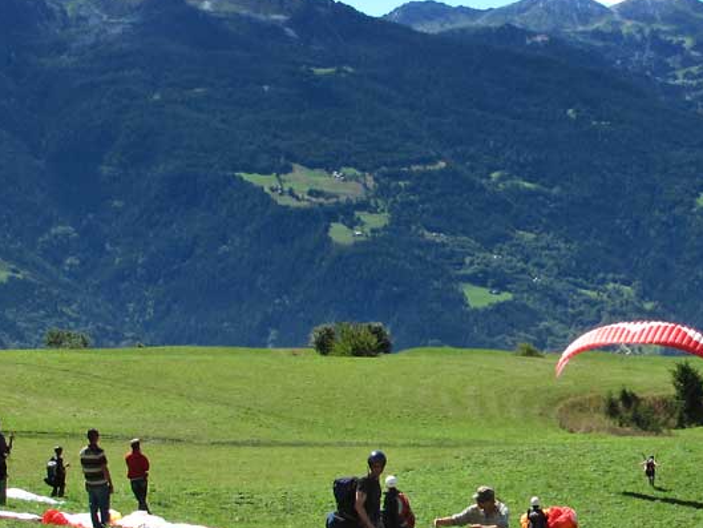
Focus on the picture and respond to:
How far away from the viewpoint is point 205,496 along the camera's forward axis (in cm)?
4715

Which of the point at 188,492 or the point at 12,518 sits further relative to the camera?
the point at 188,492

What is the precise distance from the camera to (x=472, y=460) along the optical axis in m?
57.9

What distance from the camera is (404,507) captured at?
25561mm

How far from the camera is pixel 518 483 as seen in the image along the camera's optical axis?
2047 inches

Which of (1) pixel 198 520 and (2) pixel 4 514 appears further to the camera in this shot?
(1) pixel 198 520

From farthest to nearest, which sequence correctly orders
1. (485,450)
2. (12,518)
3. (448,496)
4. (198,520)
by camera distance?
(485,450)
(448,496)
(198,520)
(12,518)

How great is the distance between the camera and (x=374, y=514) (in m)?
24.5

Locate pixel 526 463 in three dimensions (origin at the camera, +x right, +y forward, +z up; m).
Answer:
(7.67, 56.46, -8.72)

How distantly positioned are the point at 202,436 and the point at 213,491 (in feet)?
82.3

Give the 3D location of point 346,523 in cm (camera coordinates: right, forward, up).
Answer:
(-10, 2447, -492)

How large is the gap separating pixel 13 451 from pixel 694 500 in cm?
3169

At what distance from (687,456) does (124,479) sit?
2495 centimetres

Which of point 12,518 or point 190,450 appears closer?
point 12,518

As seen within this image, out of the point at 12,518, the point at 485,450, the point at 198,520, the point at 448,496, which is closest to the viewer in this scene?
the point at 12,518

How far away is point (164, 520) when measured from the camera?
118 ft

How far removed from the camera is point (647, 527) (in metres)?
44.8

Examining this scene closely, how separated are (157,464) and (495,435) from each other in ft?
84.7

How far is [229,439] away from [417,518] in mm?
29940

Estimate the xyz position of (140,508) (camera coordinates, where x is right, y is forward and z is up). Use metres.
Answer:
(-6.11, 37.27, -7.07)

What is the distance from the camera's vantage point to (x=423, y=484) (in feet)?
171

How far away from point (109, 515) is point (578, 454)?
30.2m

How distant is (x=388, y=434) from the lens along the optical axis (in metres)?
79.6
